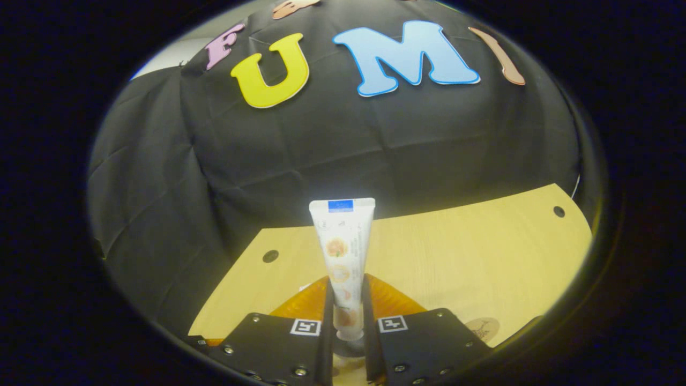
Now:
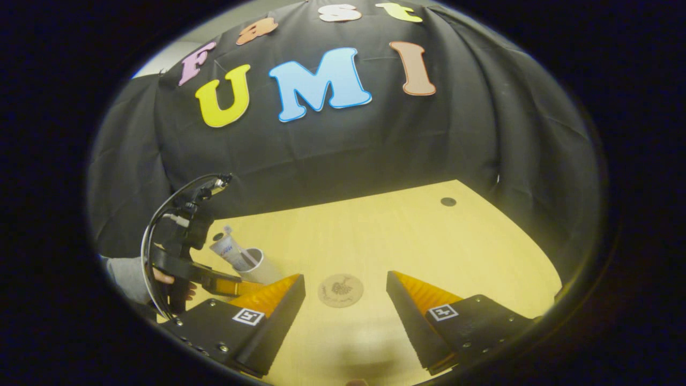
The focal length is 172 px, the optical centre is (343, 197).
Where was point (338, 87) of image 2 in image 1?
[436, 60]
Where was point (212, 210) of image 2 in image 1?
[262, 215]
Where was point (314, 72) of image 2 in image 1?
[398, 40]
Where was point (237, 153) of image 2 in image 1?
[298, 140]
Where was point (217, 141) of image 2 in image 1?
[266, 125]
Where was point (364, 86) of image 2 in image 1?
[466, 62]
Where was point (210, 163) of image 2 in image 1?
[258, 154]
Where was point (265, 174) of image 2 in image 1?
[341, 168]
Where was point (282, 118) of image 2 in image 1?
[363, 92]
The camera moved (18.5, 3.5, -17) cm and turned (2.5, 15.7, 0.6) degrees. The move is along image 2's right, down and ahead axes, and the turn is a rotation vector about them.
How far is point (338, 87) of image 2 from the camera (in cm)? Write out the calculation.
In image 1: (436, 60)
Lens distortion: too large to triangulate
Estimated depth ≈ 51.0 cm
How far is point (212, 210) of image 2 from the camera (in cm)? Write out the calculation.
In image 1: (262, 215)
Lens distortion: too large to triangulate
Estimated depth ≈ 72.8 cm
